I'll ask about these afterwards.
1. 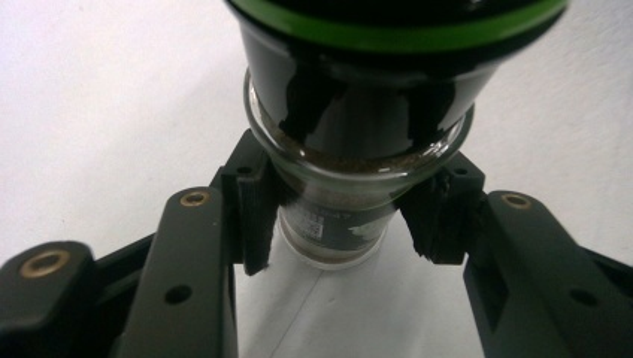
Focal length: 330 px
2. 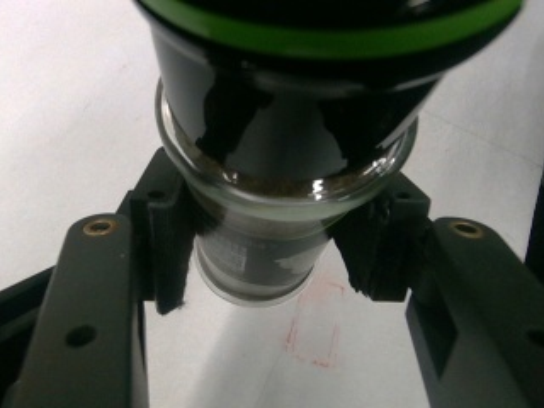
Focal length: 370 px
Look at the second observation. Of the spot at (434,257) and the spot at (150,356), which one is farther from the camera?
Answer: spot at (150,356)
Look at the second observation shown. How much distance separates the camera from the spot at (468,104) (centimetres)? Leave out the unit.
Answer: 28.6
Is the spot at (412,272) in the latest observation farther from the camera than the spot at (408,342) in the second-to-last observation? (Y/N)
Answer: N
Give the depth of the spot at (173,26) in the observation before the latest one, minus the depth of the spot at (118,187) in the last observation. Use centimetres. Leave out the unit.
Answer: -3.3
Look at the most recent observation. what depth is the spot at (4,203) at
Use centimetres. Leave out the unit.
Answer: 19.7
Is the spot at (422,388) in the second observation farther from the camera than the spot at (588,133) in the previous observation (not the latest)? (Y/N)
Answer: Y
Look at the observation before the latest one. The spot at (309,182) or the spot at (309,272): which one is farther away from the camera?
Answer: spot at (309,272)
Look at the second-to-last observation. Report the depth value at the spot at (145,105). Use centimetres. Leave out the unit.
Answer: 15.5
